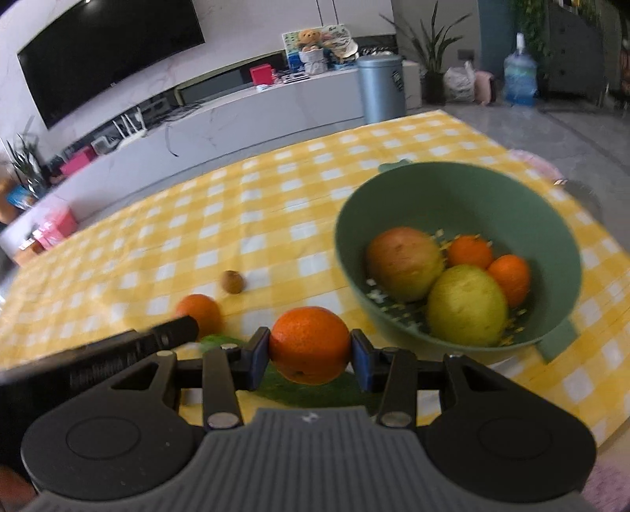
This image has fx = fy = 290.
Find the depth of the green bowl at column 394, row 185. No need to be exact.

The camera is 263 millimetres from the green bowl at column 394, row 185.

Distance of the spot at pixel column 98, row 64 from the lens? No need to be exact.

It's about 1140 millimetres away.

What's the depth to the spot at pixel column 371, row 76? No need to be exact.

I'd say 1279 millimetres.

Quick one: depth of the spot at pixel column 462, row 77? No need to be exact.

The depth is 1512 millimetres.

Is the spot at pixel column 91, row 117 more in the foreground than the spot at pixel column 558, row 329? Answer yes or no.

no

